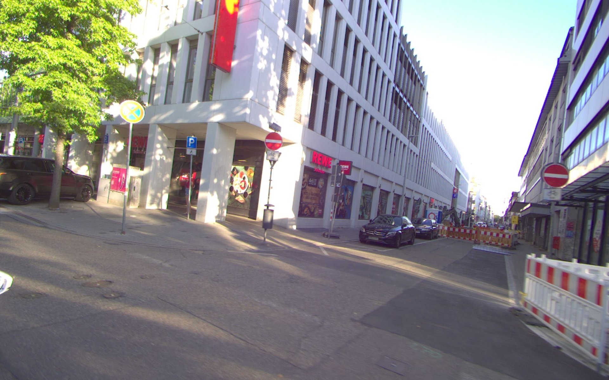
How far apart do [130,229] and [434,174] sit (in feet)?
135

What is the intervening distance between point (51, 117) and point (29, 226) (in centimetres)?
448

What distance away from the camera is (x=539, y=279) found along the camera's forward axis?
5432 mm

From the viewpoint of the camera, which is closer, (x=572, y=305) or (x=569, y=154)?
(x=572, y=305)

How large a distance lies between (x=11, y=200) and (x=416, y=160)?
105 ft

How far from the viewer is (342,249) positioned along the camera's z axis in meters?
11.5

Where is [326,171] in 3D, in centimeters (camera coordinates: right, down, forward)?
(112, -144, 1701)

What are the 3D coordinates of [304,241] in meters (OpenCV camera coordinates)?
(-0.04, 1.62, 12.17)

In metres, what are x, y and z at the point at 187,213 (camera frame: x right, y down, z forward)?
(-5.18, 0.65, 13.77)

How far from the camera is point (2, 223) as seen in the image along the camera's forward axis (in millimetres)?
7869

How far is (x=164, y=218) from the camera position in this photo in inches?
485

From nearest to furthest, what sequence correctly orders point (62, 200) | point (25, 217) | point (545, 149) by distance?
point (25, 217) < point (62, 200) < point (545, 149)

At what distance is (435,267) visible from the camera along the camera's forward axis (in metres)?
10.0

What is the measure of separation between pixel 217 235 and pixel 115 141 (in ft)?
34.4

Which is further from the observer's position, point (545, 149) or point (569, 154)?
point (545, 149)

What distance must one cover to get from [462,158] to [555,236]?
164 ft

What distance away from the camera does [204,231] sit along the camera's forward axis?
34.3 ft

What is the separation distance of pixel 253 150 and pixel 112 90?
8.68 metres

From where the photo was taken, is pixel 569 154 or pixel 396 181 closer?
pixel 569 154

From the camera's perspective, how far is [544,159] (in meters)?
32.4

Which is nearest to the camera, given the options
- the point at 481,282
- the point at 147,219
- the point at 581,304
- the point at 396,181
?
the point at 581,304

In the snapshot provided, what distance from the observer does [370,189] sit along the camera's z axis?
950 inches

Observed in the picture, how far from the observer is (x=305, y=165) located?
600 inches
